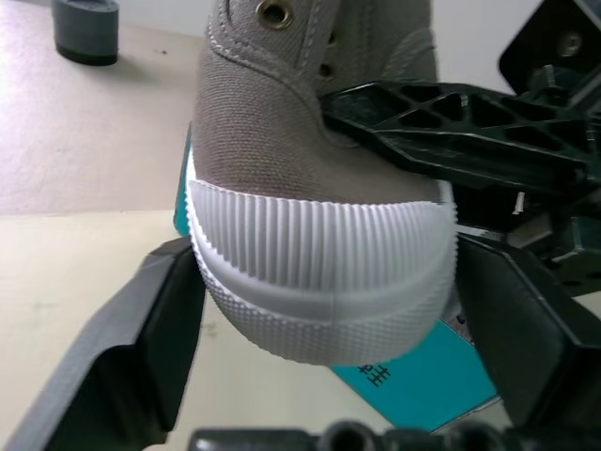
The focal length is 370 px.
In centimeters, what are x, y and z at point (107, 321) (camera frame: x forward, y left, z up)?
(6.4, 3.4, -1.7)

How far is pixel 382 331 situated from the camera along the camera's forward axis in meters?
0.075

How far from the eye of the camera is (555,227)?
9.4 centimetres

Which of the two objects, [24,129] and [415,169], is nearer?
[415,169]

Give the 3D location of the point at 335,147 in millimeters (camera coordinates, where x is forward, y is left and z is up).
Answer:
(83, -8, 17)

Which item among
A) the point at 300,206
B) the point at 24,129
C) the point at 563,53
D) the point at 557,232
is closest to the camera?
the point at 300,206

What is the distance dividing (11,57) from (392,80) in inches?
15.08

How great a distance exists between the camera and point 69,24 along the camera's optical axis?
1.164 ft

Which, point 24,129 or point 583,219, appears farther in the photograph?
point 24,129

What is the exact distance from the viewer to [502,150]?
0.279ft

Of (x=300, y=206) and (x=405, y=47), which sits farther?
(x=405, y=47)

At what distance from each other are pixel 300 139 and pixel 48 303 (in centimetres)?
18.3

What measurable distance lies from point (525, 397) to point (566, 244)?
4.3 centimetres

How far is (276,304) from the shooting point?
0.237ft

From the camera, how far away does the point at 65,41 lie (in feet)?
1.171

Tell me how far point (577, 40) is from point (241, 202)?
0.138m

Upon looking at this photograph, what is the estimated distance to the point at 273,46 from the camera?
0.082 m

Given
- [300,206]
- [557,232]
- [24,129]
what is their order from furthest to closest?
1. [24,129]
2. [557,232]
3. [300,206]

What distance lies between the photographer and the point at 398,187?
3.24 inches

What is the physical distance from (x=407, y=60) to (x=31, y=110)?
312 mm

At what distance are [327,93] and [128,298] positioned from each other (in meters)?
0.064

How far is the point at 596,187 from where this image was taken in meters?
0.083

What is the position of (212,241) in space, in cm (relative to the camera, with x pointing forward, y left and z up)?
(7.6, 1.8, -0.3)
